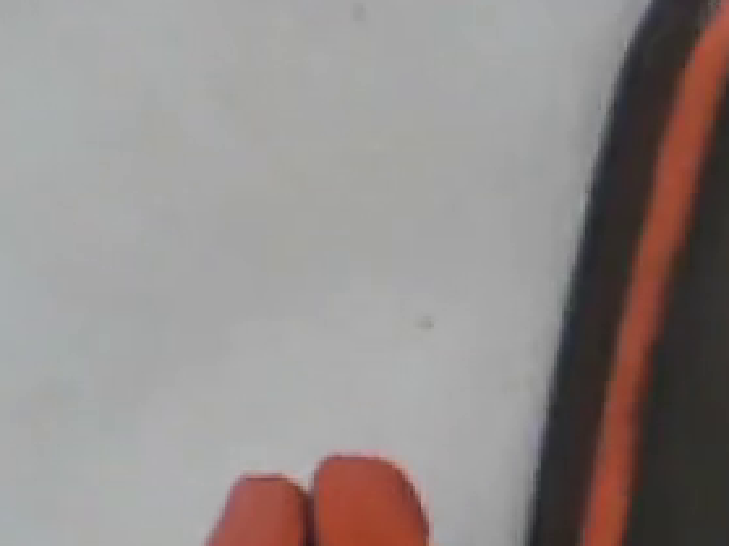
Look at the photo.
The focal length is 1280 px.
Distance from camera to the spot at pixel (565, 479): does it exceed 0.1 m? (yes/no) yes
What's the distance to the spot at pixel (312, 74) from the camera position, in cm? 19.7 cm or so.
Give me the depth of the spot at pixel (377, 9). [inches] I'd say 7.7 in.
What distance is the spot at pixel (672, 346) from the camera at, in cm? About 21.4 cm.
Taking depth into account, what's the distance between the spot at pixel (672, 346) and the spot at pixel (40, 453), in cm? About 10.5 cm apart.
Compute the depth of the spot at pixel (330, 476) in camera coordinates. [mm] It's roughly 114 mm from the lens.
